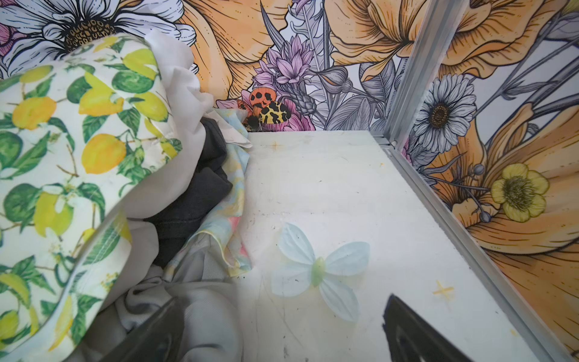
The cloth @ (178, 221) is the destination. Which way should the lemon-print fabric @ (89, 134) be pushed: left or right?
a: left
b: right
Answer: b
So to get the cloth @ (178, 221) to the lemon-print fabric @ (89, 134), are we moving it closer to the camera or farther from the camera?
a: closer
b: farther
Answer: a
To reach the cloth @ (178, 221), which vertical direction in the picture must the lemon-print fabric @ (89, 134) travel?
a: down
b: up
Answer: a
